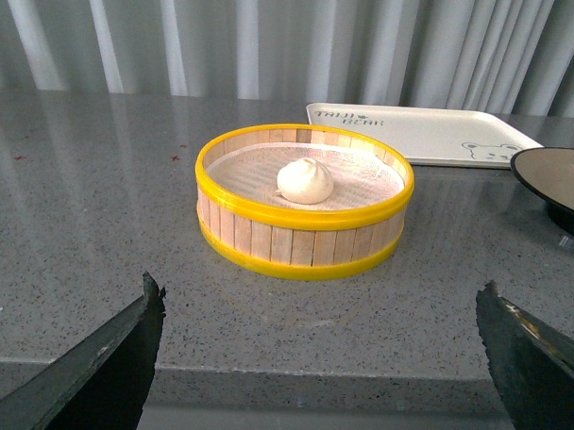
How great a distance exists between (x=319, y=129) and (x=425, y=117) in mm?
403

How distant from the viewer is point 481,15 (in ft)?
2.371

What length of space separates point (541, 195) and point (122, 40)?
773mm

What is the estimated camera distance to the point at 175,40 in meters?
0.747

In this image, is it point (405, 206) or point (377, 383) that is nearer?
point (377, 383)

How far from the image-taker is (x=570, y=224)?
40.5 cm

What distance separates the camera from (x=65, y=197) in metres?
0.426

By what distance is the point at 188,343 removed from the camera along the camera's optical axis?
260 millimetres

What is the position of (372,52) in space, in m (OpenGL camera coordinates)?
(0.177, 0.336, -0.786)

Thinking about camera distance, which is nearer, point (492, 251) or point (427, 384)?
point (427, 384)

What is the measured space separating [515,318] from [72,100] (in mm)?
891

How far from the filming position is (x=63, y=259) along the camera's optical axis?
13.01 inches

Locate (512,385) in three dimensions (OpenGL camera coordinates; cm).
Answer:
(5.2, -3.9, -8.5)

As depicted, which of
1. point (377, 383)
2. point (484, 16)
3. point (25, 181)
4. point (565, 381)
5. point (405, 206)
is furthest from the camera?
point (484, 16)

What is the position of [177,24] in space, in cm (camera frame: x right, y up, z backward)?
(-21.2, 36.7, -72.9)

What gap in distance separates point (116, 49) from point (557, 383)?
87.0cm

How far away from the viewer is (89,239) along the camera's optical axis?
0.358m

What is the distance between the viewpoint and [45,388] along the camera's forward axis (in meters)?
0.063

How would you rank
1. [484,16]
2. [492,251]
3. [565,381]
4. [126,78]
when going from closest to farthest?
[565,381] < [492,251] < [484,16] < [126,78]

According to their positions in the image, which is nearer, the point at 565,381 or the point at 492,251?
the point at 565,381

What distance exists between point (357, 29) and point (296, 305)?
0.654 m

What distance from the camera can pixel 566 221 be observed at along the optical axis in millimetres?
408
